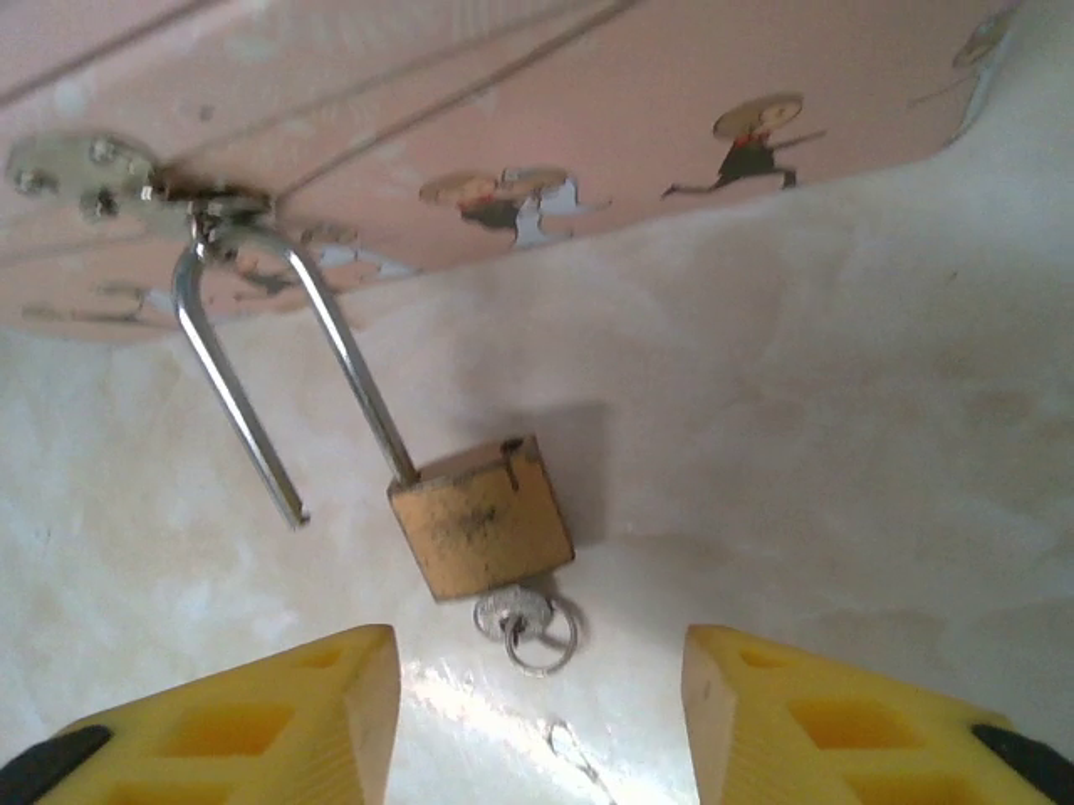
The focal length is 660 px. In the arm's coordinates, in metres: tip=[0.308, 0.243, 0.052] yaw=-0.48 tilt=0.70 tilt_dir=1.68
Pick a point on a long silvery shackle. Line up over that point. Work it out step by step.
Long silvery shackle: pixel (229, 235)
Spot straight below the gripper: (628, 608)
Error right in the image ≈ -0.047 m
Error up in the image ≈ 0.064 m
Image right, in the arm's axes = (cos(yaw), sin(yaw)) = (cos(-0.48), sin(-0.48)) = (0.887, -0.462)
Image up, in the arm's axes = (-sin(yaw), cos(yaw)) = (0.462, 0.887)
Move = error right * image right + error up * image up = -0.047 * (0.887, -0.462) + 0.064 * (0.462, 0.887) = (-0.012, 0.078) m
New position = tip + move = (0.308, 0.243) + (-0.012, 0.078) = (0.296, 0.321) m
Distance to move = sqrt((-0.012)^2 + 0.078^2) = 0.079 m
Lined up before the move (within 0.02 m)? 0.079 >= 0.02, so no
